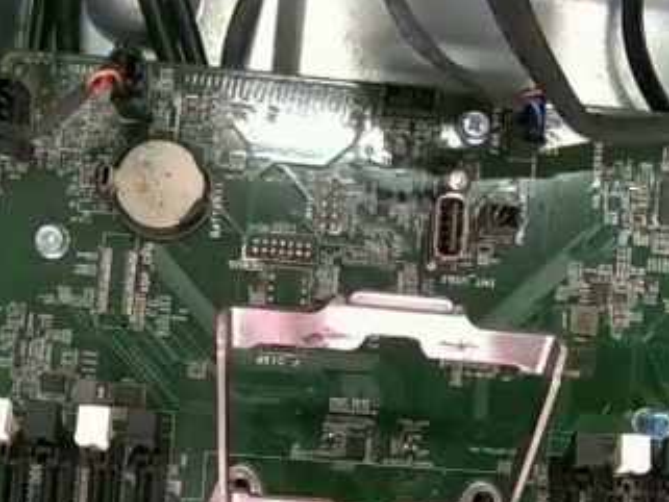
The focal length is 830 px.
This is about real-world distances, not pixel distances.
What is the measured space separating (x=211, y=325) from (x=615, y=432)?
0.323ft

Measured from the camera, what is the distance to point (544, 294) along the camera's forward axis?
0.639ft

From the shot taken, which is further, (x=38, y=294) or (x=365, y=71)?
(x=365, y=71)

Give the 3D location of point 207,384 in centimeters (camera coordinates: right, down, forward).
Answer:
(-2.9, 3.1, 19.0)

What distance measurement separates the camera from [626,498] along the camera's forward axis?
18.1 centimetres

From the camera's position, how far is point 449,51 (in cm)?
21.9

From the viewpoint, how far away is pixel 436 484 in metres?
0.19

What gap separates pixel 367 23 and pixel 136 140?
6.7 centimetres

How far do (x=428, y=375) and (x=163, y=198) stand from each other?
0.237 feet

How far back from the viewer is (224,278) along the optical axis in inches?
7.62

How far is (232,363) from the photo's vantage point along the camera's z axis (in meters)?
0.19

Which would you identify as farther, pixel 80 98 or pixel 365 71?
pixel 365 71

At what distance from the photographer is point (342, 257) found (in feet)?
0.64

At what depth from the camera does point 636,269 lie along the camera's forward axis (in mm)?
197

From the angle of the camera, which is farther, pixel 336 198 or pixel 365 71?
pixel 365 71

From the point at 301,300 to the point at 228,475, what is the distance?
0.142 ft

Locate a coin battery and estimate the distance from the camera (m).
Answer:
[155, 184], 0.191 m

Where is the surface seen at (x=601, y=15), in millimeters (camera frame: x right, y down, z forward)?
(70, -61, 221)

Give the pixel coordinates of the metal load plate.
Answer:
(390, 338)
